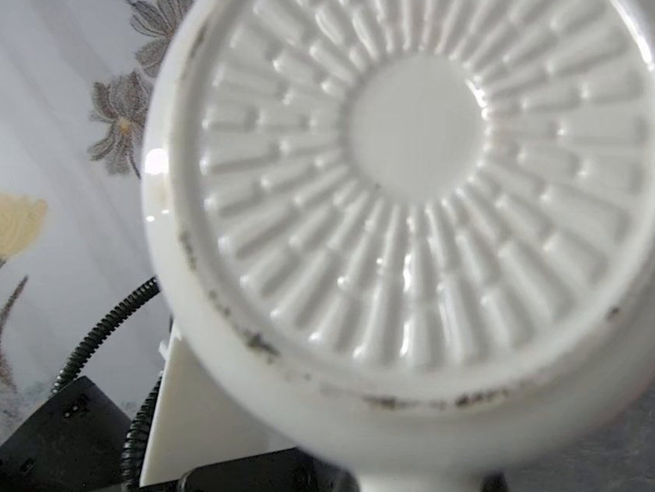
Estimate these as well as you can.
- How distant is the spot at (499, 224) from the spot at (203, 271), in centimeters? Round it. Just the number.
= 4
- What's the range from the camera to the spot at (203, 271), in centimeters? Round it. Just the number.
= 8
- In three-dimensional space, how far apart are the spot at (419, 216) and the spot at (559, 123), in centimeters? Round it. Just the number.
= 2
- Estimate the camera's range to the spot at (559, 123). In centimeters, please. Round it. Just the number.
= 7
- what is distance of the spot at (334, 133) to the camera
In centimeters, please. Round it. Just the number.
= 8
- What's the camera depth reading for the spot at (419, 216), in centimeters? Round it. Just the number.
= 7
